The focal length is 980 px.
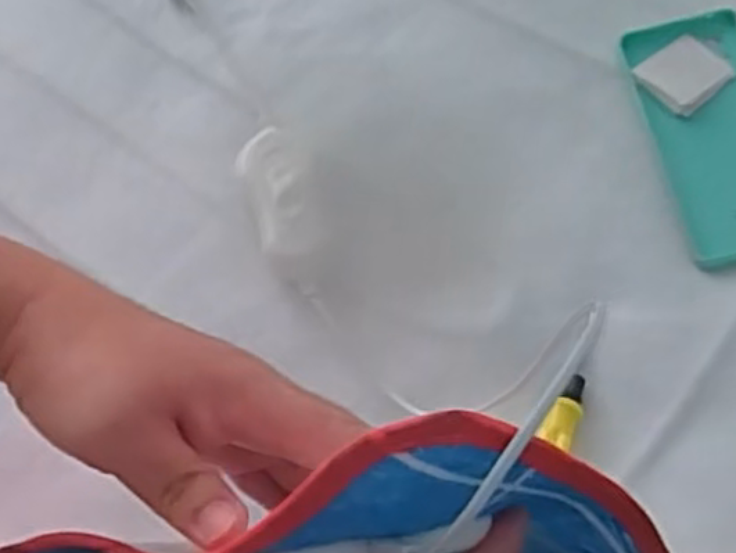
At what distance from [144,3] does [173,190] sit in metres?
0.145

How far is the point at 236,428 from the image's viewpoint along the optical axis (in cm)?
33.1

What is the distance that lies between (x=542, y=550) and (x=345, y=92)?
320mm

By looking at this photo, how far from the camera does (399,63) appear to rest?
61.3 cm

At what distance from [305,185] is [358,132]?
0.053 metres

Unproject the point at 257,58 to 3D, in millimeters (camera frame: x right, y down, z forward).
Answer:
(-68, -133, 622)

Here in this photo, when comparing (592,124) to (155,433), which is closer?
(155,433)

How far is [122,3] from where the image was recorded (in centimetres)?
64.5

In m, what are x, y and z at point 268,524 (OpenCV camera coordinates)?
(-0.030, 0.074, 0.286)

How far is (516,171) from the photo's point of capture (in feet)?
1.870

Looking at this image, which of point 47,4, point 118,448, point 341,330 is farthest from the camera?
point 47,4

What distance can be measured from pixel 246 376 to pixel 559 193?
0.280 m

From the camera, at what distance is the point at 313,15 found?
0.635 m

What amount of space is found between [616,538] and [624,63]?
1.080 feet

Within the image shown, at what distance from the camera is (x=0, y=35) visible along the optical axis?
0.634 m

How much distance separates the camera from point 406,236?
0.539 meters

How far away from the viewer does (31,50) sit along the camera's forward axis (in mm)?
627

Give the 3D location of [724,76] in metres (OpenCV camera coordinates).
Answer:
(0.212, -0.118, 0.585)

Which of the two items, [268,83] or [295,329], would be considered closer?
[295,329]

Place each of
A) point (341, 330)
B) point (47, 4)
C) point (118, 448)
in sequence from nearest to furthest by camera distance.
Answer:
point (118, 448) < point (341, 330) < point (47, 4)

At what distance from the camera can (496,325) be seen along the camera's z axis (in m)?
0.505

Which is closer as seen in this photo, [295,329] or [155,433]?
[155,433]

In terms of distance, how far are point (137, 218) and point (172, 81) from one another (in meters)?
0.100
